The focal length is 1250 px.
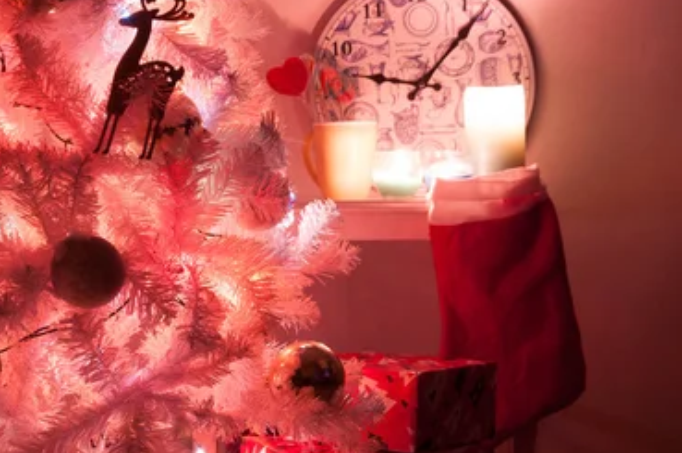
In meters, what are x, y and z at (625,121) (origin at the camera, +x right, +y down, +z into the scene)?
(0.64, -0.24, 2.88)

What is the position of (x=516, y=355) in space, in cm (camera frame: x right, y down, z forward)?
(34, 25, 248)

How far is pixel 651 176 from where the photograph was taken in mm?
2889

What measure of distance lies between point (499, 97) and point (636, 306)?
0.67m

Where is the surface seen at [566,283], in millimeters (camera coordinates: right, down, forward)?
(443, 113, 2488)

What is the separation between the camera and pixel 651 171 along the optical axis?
2.89 meters

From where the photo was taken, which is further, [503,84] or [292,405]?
[503,84]

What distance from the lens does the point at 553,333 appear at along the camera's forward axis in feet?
8.07

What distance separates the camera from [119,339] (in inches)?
76.1

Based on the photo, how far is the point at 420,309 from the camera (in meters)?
2.91

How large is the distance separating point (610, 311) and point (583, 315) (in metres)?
0.06

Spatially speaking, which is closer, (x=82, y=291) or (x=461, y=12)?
(x=82, y=291)

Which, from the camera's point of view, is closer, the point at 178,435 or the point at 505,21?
the point at 178,435

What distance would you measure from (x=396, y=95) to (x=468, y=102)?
0.34 m

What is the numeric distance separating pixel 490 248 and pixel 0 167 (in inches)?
42.2

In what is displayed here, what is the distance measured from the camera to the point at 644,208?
9.48 ft

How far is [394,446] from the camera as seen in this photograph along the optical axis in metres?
2.00

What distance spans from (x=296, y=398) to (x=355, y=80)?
1.21 m

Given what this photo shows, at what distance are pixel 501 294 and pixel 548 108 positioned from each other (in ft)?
1.92

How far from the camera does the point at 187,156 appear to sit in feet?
5.90

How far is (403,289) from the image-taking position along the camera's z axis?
9.53 ft
